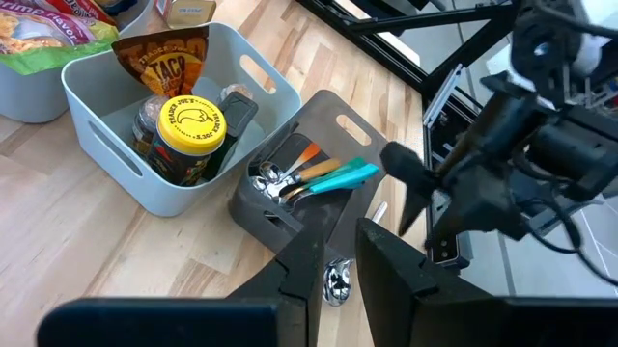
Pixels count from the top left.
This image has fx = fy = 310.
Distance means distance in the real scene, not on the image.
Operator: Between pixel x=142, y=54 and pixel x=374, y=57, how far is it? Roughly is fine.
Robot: 0.55 m
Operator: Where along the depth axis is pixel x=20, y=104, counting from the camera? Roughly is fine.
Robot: 0.25 m
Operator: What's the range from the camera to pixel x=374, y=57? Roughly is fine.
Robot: 0.69 m
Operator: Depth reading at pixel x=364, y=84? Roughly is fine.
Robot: 0.62 m
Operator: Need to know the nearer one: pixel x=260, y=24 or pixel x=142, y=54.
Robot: Pixel x=142, y=54
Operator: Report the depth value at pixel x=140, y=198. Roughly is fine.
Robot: 0.27 m
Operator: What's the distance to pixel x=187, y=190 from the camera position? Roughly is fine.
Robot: 0.24 m
